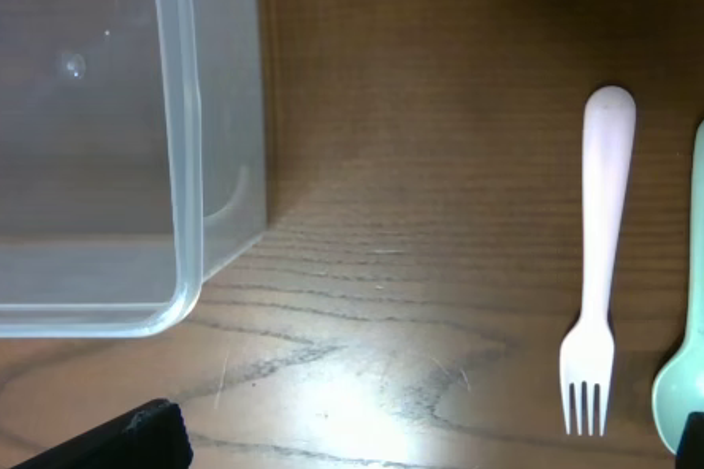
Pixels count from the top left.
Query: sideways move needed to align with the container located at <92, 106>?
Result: It comes to 15.4 cm left.
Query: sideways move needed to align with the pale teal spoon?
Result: It comes to 12.6 cm right.
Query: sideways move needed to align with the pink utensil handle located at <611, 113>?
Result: It comes to 7.9 cm right.
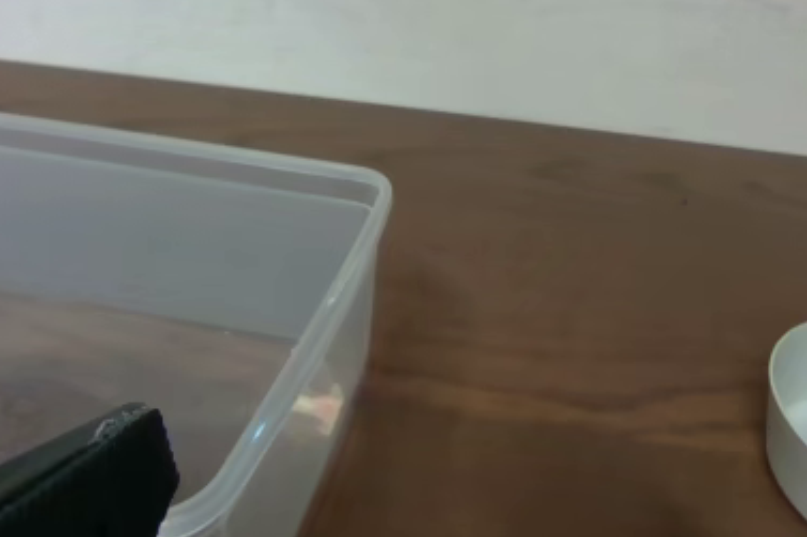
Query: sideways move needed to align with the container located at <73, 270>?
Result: It comes to 21.5 cm left.
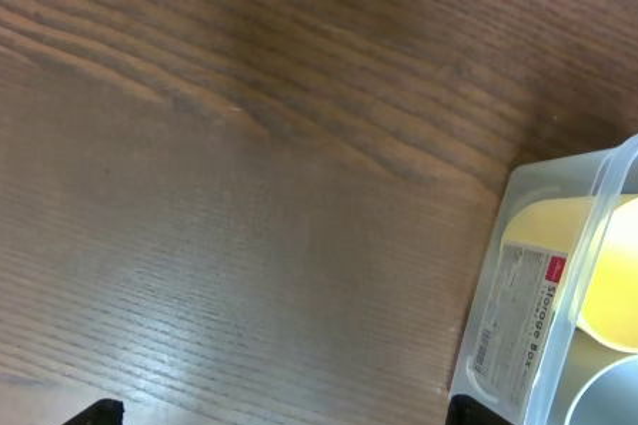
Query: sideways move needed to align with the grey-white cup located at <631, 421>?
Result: It comes to 20.0 cm right.
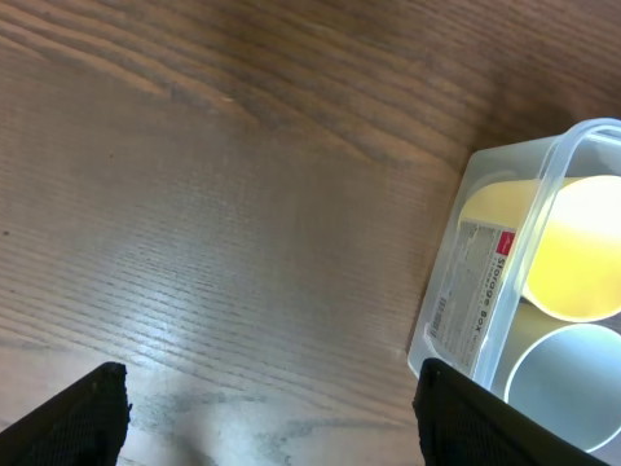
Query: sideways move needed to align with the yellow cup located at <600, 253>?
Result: It comes to 18.4 cm right.
